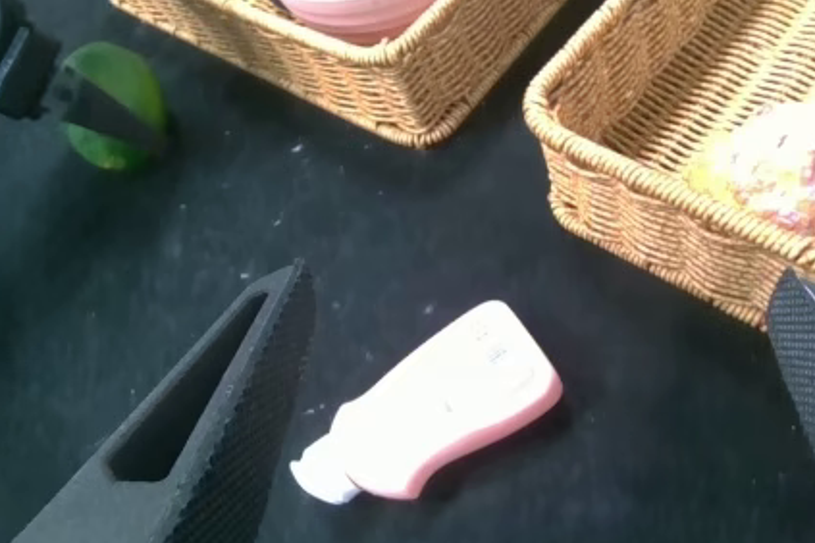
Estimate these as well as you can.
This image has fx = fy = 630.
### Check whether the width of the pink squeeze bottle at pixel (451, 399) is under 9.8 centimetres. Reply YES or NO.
YES

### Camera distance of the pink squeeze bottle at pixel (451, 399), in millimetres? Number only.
254

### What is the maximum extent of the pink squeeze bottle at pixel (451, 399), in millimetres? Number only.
111

